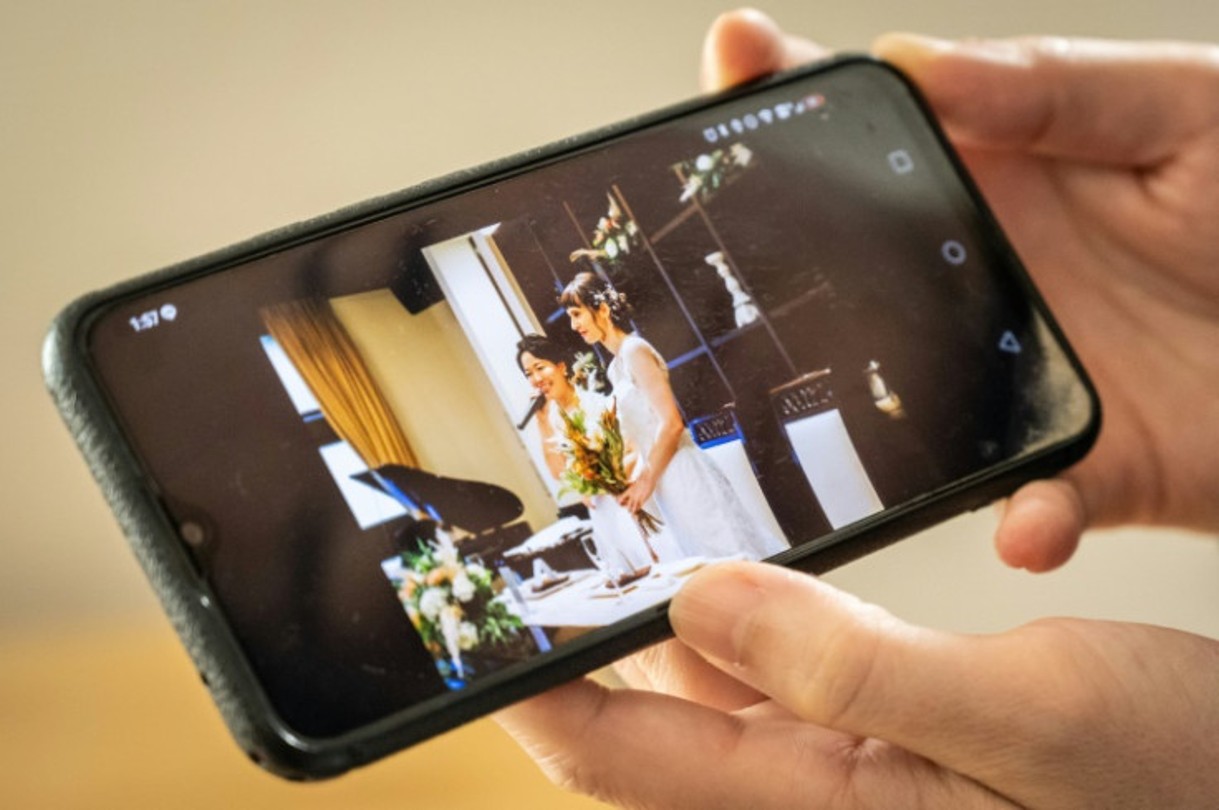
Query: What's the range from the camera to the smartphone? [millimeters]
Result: I'd estimate 294mm.
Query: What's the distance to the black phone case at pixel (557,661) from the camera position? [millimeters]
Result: It's 277mm away.
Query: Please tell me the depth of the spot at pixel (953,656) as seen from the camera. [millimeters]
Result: 274mm or so.
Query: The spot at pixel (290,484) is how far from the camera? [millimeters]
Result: It's about 278mm away.
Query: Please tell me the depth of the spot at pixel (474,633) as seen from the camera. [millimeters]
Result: I'd estimate 277mm.
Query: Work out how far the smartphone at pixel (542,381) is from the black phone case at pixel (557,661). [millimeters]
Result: Close to 46mm.
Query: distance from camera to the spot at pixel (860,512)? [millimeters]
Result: Approximately 300mm.
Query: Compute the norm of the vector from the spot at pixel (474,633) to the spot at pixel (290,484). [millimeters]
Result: My estimate is 36mm.
